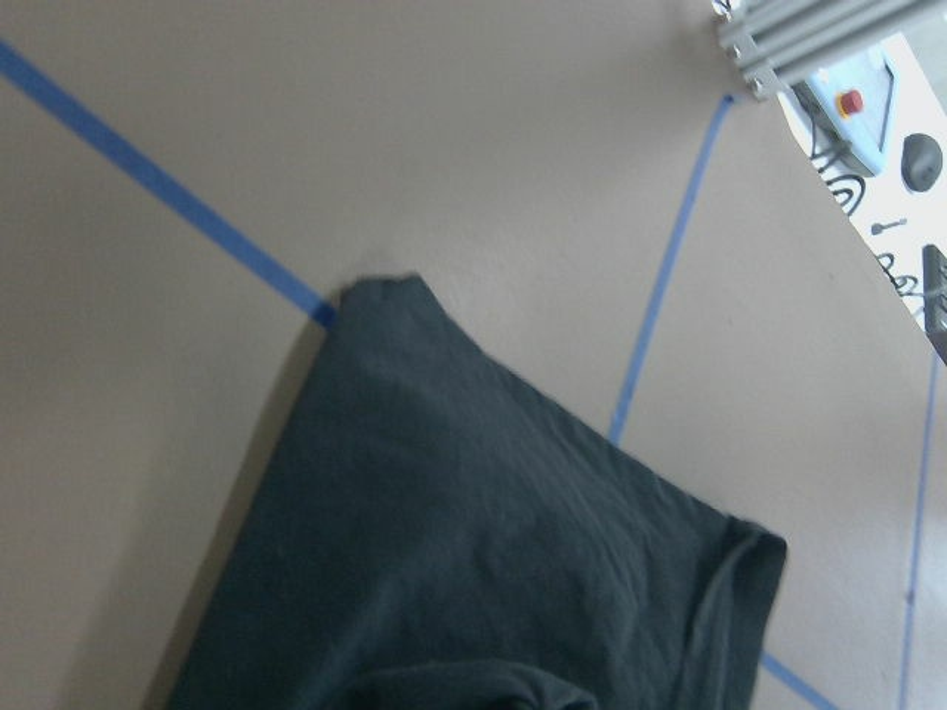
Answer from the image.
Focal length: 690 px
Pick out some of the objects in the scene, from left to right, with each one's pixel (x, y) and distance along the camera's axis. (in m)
1. dark green cloth: [425, 527], 0.300 m
2. red emergency stop button: [851, 102], 0.833 m

